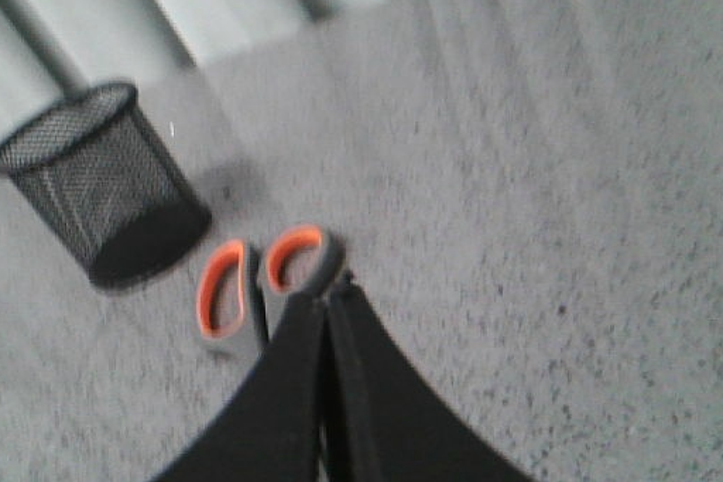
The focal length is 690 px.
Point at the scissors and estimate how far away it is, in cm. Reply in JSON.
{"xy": [240, 315], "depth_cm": 32.1}
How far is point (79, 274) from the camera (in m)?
0.443
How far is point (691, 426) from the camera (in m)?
0.205
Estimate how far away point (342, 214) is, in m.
0.373
